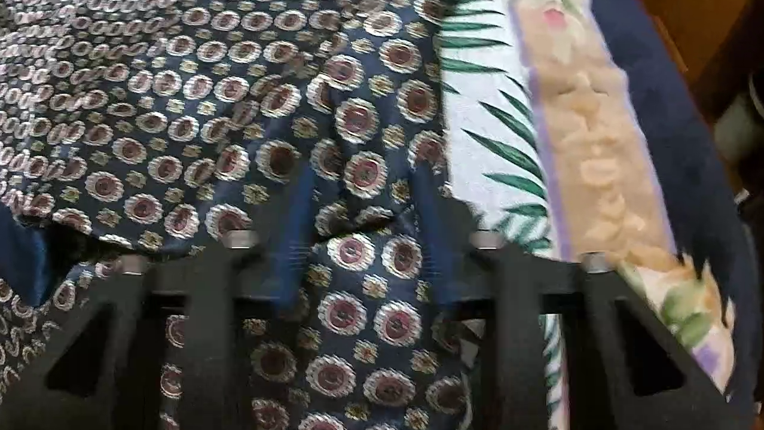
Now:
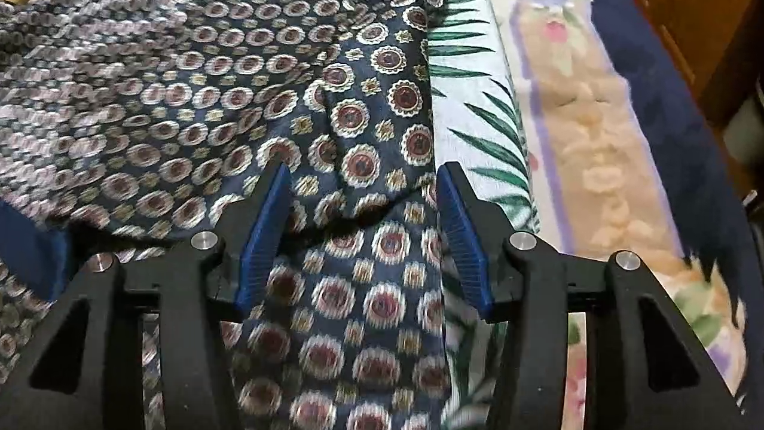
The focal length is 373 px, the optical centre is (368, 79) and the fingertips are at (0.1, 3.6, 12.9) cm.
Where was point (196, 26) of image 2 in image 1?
[187, 7]
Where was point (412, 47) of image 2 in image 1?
[425, 42]
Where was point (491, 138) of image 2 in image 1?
[508, 141]
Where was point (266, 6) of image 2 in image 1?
out of view
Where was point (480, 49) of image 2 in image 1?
[494, 43]
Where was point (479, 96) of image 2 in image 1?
[495, 95]
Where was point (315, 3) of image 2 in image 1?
out of view
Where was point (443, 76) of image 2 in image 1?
[456, 71]
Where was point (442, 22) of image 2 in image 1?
[454, 11]
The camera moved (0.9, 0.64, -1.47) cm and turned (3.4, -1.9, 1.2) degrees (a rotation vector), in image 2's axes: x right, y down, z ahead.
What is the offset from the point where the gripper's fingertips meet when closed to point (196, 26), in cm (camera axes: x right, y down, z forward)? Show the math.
Match in image 1: (187, 7)
Lens distortion: too large to triangulate
Depth ≈ 24.1 cm
Right of the camera ≈ -12.1 cm
Down from the camera ≈ -3.7 cm
From the fingertips = (right, down, depth) - fingertips = (-12.1, -3.7, 24.1) - (0.1, 3.6, 12.9) = (-12.2, -7.3, 11.2) cm
Between the fingers? no
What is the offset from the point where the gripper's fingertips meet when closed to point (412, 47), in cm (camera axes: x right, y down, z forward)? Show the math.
Match in image 1: (425, 42)
Lens distortion: small
Without the rotation = (425, 42) rotated by (-3.4, 1.9, -1.2) degrees = (437, 63)
Disparity in x = 437 - 412 = 25 px
Pixels from centre = 437 - 368 = 69 px
Depth = (focal length × move right - pixels from centre × move ahead) / disparity = (373 × 0.9 - 69 × (-1.47)) / 25 = (335.7 - (-101.43)) / 25 = 437.13 / 25 = 17.5 cm
Right of the camera = (x - centre x) × depth / focal length = (412 - 368) × 17.5 / 373 = 2.1 cm
Down from the camera = (y - centre y) × depth / focal length = (47 - 79) × 17.5 / 373 = -1.5 cm
From the fingertips = (right, down, depth) - fingertips = (2.1, -1.5, 17.5) - (0.1, 3.6, 12.9) = (2.0, -5.1, 4.6) cm
Between the fingers? no
